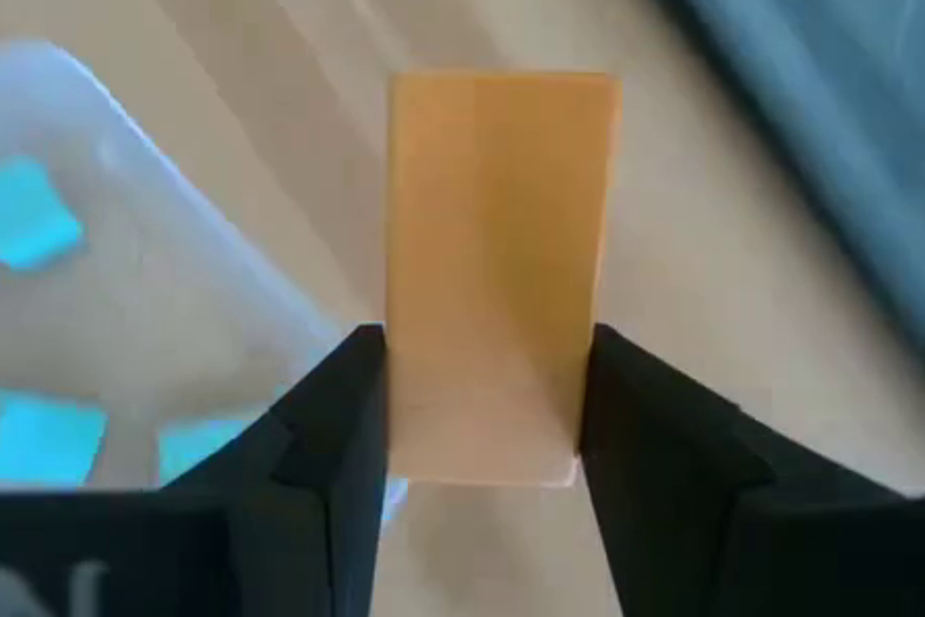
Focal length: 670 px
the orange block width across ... 29 mm
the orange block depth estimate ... 89 mm
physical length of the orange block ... 60 mm
